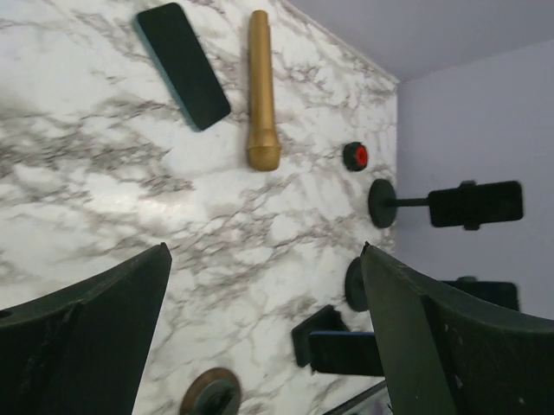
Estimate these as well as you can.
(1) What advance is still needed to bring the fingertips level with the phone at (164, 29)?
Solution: ~13.3 inches.
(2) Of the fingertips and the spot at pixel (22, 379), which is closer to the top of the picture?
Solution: The fingertips.
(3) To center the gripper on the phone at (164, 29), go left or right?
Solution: Left.
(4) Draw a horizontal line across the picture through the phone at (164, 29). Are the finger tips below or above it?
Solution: Below.
